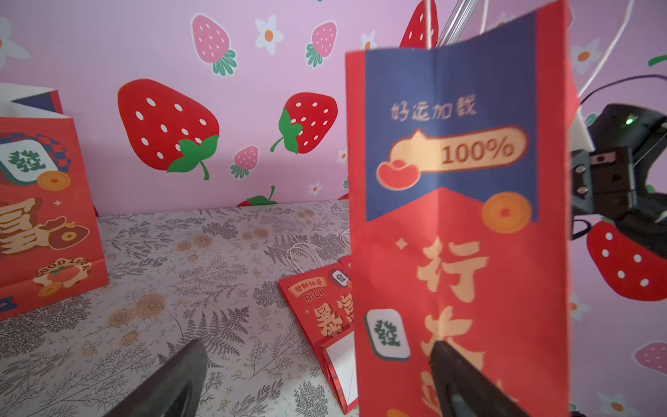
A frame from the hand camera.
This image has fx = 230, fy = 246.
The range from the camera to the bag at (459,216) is 5 inches.
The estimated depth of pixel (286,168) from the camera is 27 inches.
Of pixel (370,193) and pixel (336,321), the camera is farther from pixel (336,321).
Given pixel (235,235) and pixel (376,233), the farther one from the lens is pixel (235,235).
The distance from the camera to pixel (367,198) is 6 inches.
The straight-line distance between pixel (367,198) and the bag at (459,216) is 2 inches.
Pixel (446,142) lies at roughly 5 inches from the camera.
